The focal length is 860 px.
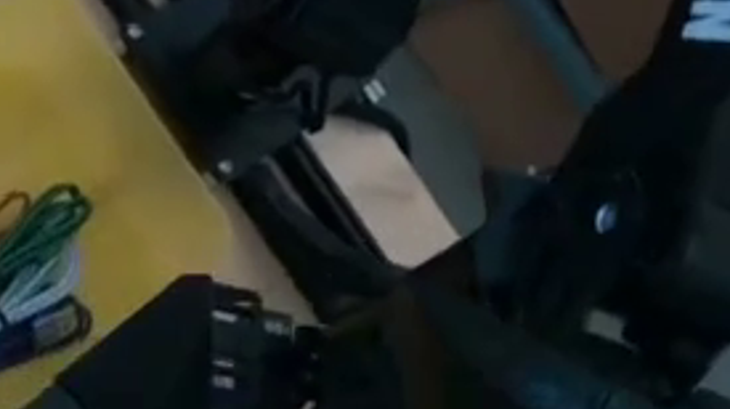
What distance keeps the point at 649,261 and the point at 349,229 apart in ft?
1.152

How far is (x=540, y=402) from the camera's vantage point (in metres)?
0.075

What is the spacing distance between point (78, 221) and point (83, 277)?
0.038m

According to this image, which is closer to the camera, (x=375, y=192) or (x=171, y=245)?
(x=171, y=245)

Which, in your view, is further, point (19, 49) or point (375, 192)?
point (375, 192)

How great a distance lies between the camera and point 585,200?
29.7 centimetres

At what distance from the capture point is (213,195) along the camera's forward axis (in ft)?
1.872

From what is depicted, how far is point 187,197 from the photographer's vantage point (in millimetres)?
553

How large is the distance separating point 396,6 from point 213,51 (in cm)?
12.8

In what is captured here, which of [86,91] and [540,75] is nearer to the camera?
[86,91]

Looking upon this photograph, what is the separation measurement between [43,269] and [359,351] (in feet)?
0.589

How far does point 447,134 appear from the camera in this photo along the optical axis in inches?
91.32

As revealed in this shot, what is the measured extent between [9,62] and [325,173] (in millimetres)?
235

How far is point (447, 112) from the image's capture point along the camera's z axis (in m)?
2.369

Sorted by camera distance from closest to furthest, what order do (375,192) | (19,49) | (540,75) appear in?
(19,49)
(375,192)
(540,75)

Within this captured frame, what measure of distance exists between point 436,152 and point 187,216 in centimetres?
174.2

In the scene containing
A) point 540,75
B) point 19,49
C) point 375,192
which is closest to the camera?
point 19,49

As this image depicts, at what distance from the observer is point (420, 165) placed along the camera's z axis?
2.191 meters

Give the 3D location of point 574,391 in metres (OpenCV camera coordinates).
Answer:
(0.018, 0.016, 0.078)

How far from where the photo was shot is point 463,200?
7.405 ft

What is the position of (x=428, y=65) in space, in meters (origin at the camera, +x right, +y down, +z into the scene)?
(0.162, -0.378, 2.364)

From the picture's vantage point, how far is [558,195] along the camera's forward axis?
306mm

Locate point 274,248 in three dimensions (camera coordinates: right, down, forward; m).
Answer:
(-0.064, 0.030, 0.589)
